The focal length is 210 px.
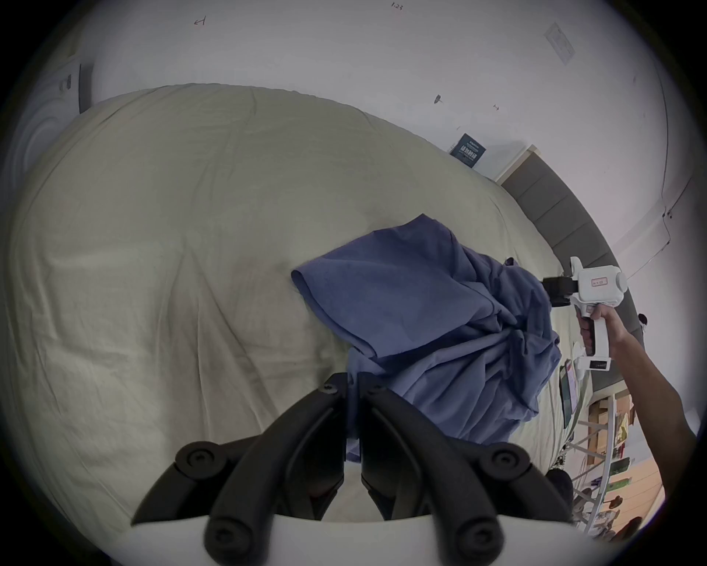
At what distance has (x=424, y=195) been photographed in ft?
1.148

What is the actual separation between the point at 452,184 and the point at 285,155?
0.428 metres

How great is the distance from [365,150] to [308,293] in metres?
0.338

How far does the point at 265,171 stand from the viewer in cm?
21.8

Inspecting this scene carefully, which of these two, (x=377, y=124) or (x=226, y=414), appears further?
(x=377, y=124)

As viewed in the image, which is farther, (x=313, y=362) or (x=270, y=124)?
(x=270, y=124)

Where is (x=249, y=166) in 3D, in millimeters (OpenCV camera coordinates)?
(-129, -147, 213)

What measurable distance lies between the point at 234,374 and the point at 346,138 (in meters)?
0.432

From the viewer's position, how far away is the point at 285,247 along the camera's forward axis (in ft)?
0.595

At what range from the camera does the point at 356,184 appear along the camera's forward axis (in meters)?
0.275

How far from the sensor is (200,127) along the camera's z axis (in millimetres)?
217

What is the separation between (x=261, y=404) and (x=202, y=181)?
22.9 centimetres

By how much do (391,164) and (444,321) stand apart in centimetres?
33.2

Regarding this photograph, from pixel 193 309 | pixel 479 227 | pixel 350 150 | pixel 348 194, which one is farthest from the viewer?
pixel 479 227

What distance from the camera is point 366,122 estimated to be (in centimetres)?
49.1

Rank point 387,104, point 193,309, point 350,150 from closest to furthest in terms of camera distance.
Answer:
point 193,309 < point 350,150 < point 387,104

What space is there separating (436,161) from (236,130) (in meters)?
0.548

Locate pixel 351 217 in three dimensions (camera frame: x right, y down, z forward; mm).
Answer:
(-3, -77, 235)

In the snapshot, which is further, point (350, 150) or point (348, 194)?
point (350, 150)

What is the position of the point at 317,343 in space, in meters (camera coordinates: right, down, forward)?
(-0.027, 0.045, 0.153)

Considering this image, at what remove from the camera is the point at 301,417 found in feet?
0.215

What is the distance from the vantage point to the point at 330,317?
0.518ft

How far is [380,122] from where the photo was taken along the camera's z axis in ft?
1.804
